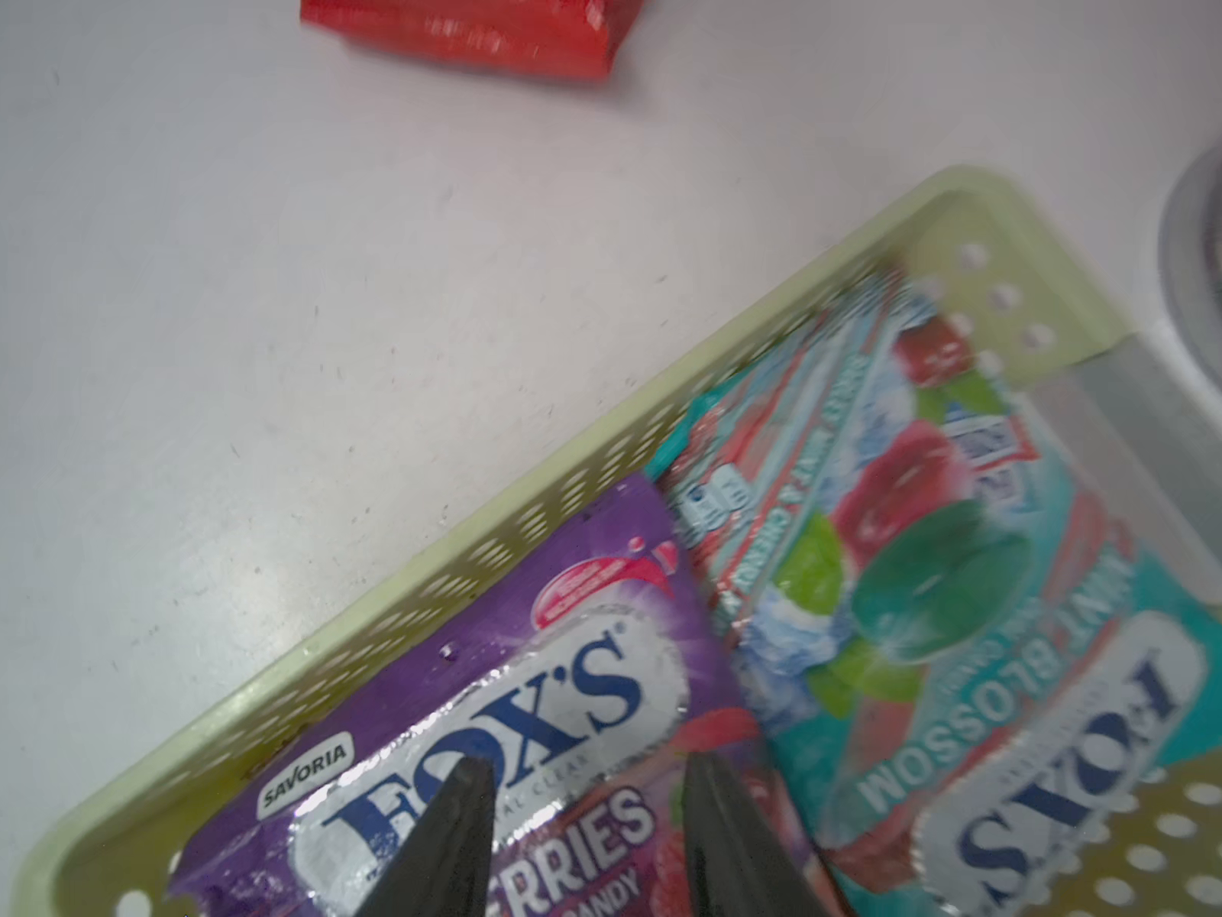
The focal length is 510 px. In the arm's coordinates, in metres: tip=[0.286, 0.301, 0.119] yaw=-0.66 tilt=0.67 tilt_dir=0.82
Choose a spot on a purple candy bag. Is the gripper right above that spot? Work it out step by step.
Purple candy bag: at (575, 679)
Spot straight below the gripper: (564, 733)
Offset right in the picture ≈ 0.003 m
Offset up in the picture ≈ 0.011 m
Picture right, in the arm's axes = (cos(yaw), sin(yaw)) = (cos(-0.66), sin(-0.66)) = (0.790, -0.613)
Picture up, in the arm's axes = (-sin(yaw), cos(yaw)) = (0.613, 0.790)
Move = offset right * picture right + offset up * picture up = 0.003 * (0.790, -0.613) + 0.011 * (0.613, 0.790) = (0.009, 0.007) m
Goal = tip + move = (0.286, 0.301) + (0.009, 0.007) = (0.295, 0.308) m
Distance to move = sqrt(0.009^2 + 0.007^2) = 0.011 m
Lined up (within 0.02 m)? 0.011 < 0.02, so yes
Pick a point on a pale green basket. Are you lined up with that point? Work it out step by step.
Pale green basket: at (972, 243)
Spot straight below the gripper: (564, 733)
Offset right in the picture ≈ 0.111 m
Offset up in the picture ≈ 0.119 m
Picture right, in the arm's axes = (cos(yaw), sin(yaw)) = (cos(-0.66), sin(-0.66)) = (0.790, -0.613)
Picture up, in the arm's axes = (-sin(yaw), cos(yaw)) = (0.613, 0.790)
Move = offset right * picture right + offset up * picture up = 0.111 * (0.790, -0.613) + 0.119 * (0.613, 0.790) = (0.161, 0.026) m
Goal = tip + move = (0.286, 0.301) + (0.161, 0.026) = (0.447, 0.327) m
Distance to move = sqrt(0.161^2 + 0.026^2) = 0.163 m
Lined up (within 0.02 m)? 0.163 >= 0.02, so no
